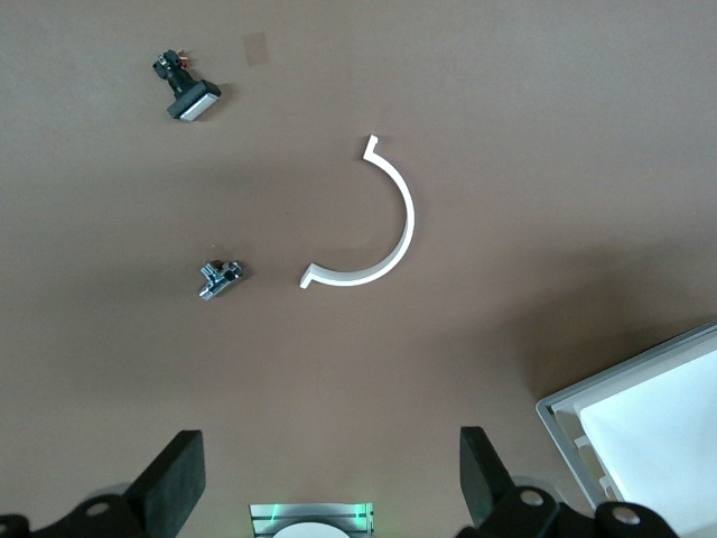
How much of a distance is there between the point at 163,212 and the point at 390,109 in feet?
0.945

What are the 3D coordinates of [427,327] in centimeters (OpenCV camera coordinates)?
(8.5, 7.0, 56.3)

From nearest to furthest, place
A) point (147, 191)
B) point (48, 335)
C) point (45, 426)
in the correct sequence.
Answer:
point (147, 191)
point (48, 335)
point (45, 426)

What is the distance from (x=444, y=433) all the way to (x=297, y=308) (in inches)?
11.15

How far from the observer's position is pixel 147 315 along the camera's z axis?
559 millimetres

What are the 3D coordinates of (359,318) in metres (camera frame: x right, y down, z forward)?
(-0.004, 0.058, 0.559)

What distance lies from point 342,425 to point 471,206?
0.354m

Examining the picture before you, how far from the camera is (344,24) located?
43.6 cm

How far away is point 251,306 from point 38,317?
28.1cm

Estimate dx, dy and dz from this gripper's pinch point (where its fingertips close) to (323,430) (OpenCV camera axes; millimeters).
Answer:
(-46, 164, 462)

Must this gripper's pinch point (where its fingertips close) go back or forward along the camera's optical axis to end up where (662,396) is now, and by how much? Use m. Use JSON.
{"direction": "forward", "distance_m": 0.216}

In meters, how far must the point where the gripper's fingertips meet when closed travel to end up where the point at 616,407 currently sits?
0.326

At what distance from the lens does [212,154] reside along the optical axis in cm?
48.4

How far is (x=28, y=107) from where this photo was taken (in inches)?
18.38

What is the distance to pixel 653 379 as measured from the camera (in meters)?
0.372

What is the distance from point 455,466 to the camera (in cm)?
64.9

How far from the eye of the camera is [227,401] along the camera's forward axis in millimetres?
608

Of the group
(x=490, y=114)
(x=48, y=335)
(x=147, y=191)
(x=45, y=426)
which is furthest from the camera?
(x=45, y=426)

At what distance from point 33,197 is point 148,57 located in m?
0.219

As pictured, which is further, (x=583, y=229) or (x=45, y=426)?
(x=45, y=426)

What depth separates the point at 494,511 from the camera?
0.334 feet

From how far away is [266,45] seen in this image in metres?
0.444

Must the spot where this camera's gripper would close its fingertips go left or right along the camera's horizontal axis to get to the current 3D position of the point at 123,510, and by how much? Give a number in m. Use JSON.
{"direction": "left", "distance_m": 0.046}

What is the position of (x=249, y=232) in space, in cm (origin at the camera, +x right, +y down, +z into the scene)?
(-13.4, -4.9, 51.7)

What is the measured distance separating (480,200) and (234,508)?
59.8 centimetres

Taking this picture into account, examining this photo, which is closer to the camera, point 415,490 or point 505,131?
point 505,131

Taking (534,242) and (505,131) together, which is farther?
(534,242)
